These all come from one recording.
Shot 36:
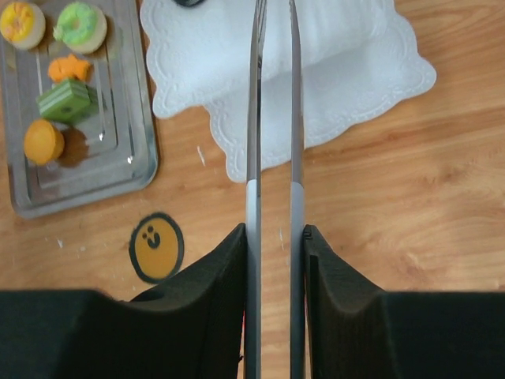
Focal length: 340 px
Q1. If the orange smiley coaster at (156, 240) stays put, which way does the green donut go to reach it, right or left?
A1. Right.

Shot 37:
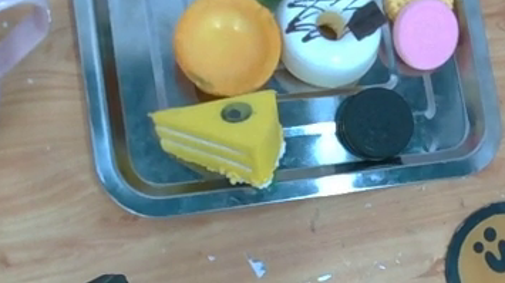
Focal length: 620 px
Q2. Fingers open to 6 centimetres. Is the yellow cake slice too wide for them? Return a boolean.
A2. False

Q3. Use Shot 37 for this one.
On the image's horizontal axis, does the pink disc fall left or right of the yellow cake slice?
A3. Right.

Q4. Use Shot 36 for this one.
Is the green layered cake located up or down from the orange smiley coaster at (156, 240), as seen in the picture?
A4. Up.

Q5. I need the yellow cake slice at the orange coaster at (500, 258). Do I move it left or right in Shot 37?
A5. Right.

